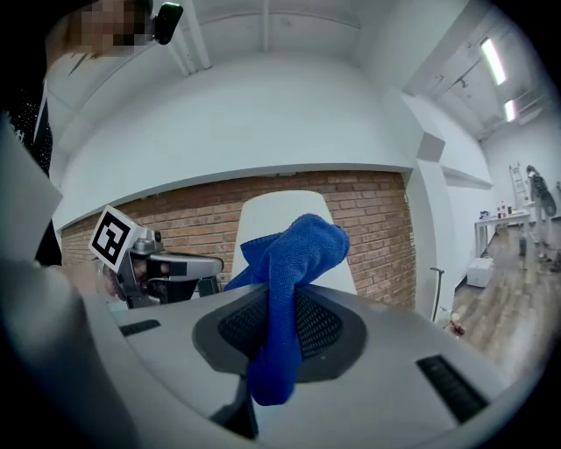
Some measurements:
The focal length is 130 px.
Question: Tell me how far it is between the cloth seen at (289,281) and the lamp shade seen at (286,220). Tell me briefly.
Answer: Approximately 8.8 centimetres.

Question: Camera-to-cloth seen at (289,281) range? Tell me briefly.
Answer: The depth is 7.6 centimetres.

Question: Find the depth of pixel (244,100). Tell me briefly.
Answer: Depth: 72.6 centimetres.

